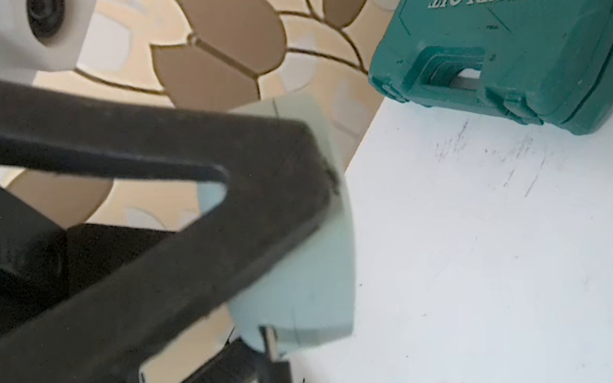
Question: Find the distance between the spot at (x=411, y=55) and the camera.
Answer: 18.8 inches

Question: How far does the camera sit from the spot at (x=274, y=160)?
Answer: 3.1 inches

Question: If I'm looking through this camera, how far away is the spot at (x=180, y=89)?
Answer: 22.0 inches

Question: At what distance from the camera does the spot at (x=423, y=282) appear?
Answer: 17.1 inches

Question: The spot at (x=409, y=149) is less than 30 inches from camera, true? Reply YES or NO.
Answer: YES

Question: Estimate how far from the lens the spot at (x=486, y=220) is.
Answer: 15.9 inches

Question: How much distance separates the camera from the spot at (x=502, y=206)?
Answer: 15.6 inches

